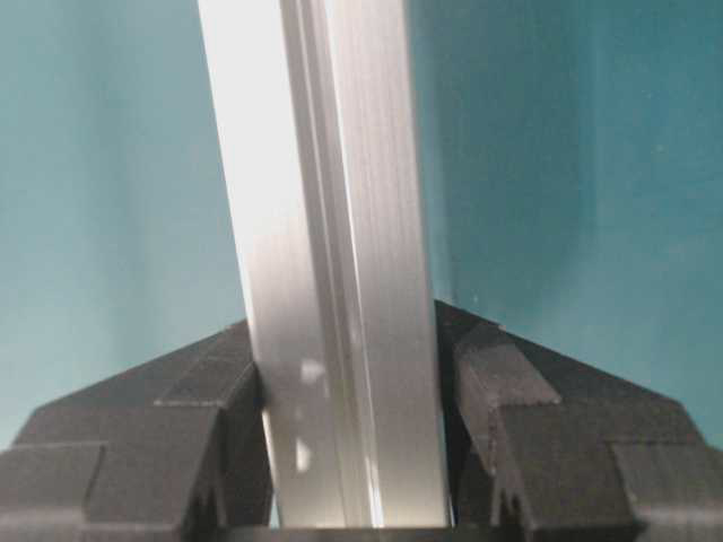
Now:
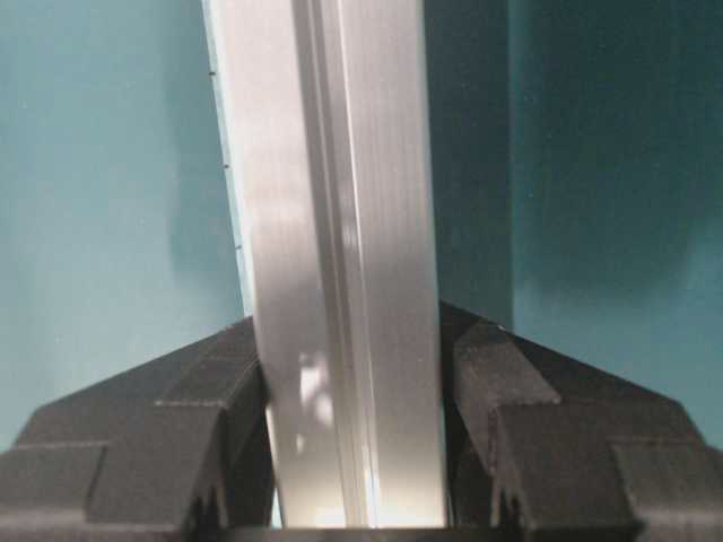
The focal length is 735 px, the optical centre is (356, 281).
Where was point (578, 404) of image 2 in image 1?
on the gripper
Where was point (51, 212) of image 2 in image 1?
[147, 148]
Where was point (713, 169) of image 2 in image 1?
[543, 121]
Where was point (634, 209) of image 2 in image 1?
[497, 146]
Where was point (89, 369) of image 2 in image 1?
[166, 248]
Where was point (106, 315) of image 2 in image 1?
[177, 213]
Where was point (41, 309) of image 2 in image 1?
[138, 209]
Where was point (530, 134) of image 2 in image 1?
[432, 100]
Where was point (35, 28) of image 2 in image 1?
[143, 39]
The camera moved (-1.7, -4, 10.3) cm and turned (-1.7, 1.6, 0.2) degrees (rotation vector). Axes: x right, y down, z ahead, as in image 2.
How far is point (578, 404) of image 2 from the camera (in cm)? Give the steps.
Match in image 1: it moves with the camera, so can't triangulate
Depth ≈ 8.8 cm
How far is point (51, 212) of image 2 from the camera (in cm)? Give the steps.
Match in image 1: (147, 148)
Lens distortion: small
Corrected for the turn = (147, 148) rotated by (1.7, -1.6, -0.2) degrees = (123, 125)
Parallax in y = 125 - 212 = -87 px
Pixels from centre = 125 - 281 = -156 px
Depth = (focal length × move down - pixels from centre × move ahead) / parallax = (735 × (-4) - (-156) × 10.3) / (-87) = (-2940 - (-1606.8)) / (-87) = -1333.2 / (-87) = 15.3 cm
